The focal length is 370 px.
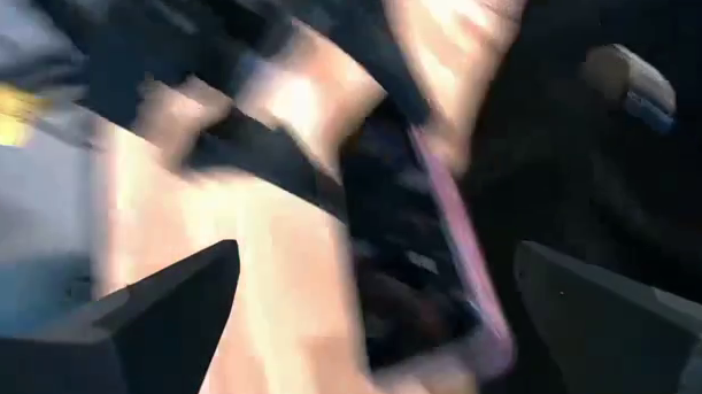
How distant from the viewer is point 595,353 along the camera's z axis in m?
0.078

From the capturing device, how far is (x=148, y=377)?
0.064 meters

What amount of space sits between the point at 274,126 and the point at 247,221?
7.93 inches

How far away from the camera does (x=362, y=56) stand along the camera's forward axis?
0.541 ft

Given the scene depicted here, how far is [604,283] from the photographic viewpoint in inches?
3.07

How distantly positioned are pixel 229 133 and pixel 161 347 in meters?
0.157

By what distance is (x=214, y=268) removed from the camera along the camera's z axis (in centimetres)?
8.7

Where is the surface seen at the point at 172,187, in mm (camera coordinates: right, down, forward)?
(-210, -11, 432)

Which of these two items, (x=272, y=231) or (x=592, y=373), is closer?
(x=592, y=373)

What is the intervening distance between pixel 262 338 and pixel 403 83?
0.278 m

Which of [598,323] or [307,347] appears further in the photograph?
[307,347]

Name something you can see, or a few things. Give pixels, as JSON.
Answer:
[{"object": "phone", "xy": [426, 253]}]

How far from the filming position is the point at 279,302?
36.1 cm

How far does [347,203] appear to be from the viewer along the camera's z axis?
0.198 m

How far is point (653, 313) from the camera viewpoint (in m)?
0.066

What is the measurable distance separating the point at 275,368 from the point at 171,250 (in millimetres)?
168

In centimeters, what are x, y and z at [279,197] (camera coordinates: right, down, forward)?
(-8.0, 0.0, 41.5)

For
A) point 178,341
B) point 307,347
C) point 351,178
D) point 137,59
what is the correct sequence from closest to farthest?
point 178,341 < point 137,59 < point 351,178 < point 307,347
